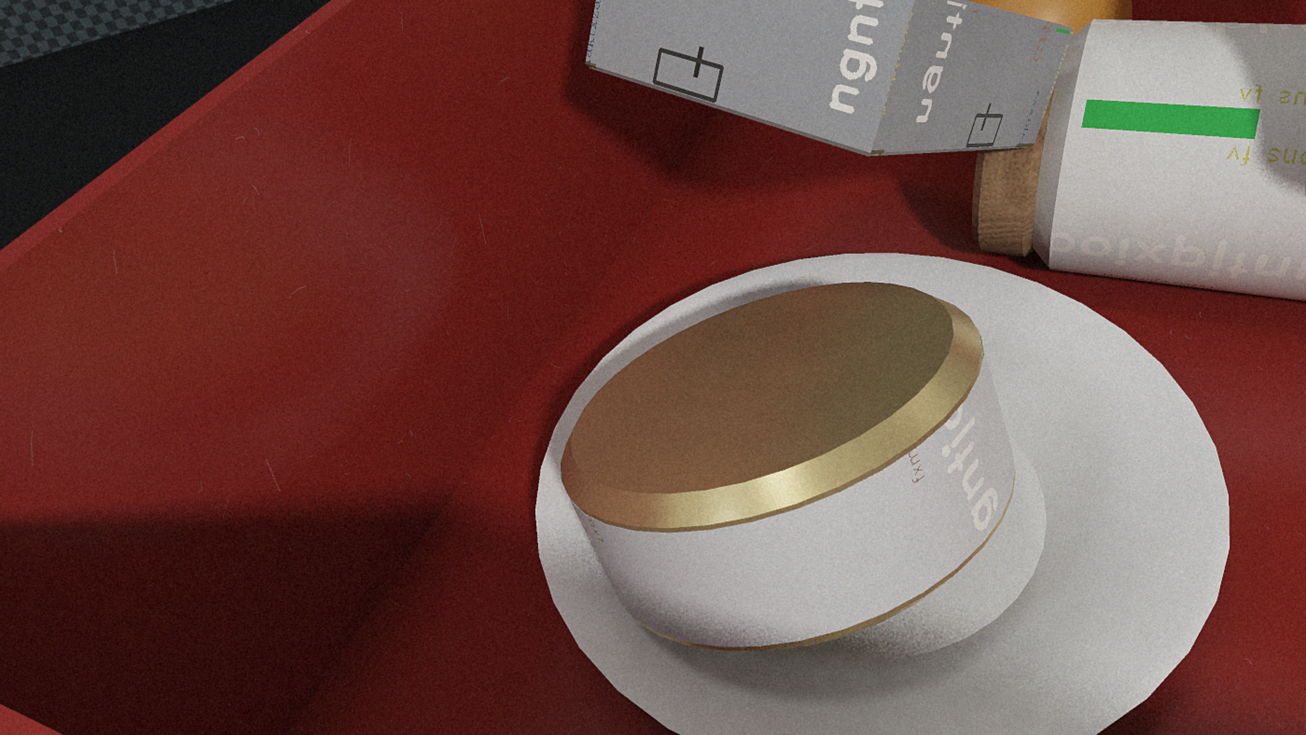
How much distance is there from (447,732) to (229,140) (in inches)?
4.91

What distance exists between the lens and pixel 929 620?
7.92 inches

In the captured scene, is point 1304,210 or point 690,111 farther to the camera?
point 690,111

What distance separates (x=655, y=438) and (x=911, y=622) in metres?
0.07

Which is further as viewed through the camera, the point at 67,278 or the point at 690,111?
the point at 690,111

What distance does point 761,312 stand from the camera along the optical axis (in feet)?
0.72

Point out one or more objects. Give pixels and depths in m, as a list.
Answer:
- jar [1162, 160]: 0.224 m

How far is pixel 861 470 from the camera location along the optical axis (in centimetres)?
15.5

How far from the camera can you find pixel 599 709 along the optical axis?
0.670 feet

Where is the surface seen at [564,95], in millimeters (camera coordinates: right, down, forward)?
(-24, -74, 269)

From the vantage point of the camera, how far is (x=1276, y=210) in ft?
0.71

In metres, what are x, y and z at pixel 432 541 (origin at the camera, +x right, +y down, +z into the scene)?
(-0.055, 0.043, 0.244)

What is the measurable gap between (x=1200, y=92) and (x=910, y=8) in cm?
10.1

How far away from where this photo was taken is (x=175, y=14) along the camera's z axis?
2.62m

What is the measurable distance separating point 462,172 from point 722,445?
0.340 ft

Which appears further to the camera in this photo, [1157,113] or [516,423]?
[516,423]

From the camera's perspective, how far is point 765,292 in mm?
264

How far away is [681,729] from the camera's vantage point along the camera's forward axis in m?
0.18
